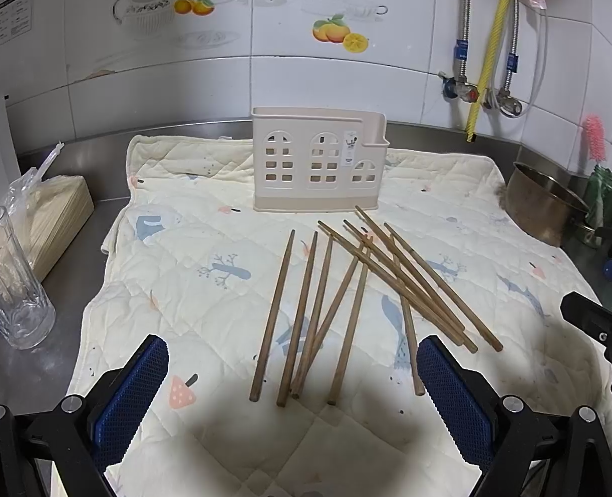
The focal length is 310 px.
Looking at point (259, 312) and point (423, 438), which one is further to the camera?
point (259, 312)

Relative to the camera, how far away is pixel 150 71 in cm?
39.9

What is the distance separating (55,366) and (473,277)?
484mm

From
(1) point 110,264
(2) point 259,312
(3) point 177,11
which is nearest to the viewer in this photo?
(2) point 259,312

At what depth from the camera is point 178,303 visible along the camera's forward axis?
28.8 centimetres

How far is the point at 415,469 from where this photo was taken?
17.0cm

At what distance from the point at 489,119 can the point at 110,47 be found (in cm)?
76.9

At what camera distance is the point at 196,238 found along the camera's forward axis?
37.9 cm

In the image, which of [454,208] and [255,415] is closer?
[255,415]

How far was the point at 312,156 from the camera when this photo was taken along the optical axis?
405 mm

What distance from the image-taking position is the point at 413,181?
56.0 cm

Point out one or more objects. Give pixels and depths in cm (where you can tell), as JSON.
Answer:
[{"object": "cream quilted mat", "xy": [200, 289], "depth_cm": 30.8}, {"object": "beige plastic utensil holder", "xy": [320, 166], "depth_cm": 41.6}, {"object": "glass mug", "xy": [2, 279]}]

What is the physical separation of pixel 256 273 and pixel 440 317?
20.3 cm

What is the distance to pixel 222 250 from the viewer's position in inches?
14.36

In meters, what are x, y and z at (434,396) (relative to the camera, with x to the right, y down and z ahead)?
(0.045, 0.050, 0.090)

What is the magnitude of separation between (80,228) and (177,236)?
0.192 meters

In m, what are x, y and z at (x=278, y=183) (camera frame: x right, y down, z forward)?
(-0.038, -0.091, 0.426)

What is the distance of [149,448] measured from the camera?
166mm
